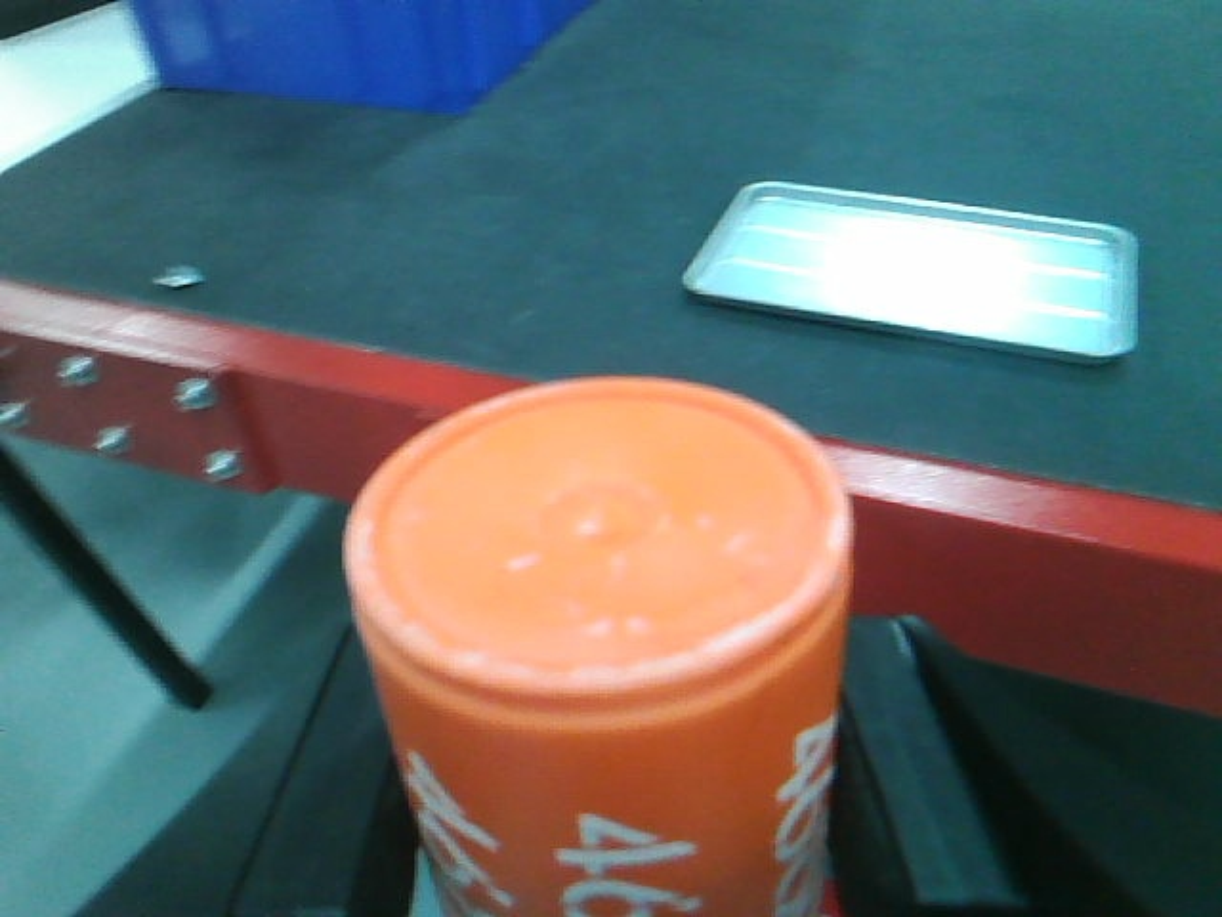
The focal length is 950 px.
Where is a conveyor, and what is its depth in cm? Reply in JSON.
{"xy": [480, 213], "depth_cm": 63.9}
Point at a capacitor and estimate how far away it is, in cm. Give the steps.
Pixel: (602, 575)
Edge pixels: (365, 646), (844, 646)
Apparent size = 844 - 365 = 479 px
Real size ≈ 3.9 cm
Distance = focal length · real size / apparent size = 950 · 3.9 / 479 = 7.7 cm
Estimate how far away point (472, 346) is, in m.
0.523
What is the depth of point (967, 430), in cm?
43.7
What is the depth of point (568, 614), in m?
0.074
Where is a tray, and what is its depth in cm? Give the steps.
Pixel: (917, 268)
Edge pixels: (711, 231), (1137, 300)
Apparent size = √((1137 - 711)² + (300 - 231)²) = 432 px
Real size ≈ 23.8 cm
Distance = focal length · real size / apparent size = 950 · 23.8 / 432 = 52.3 cm
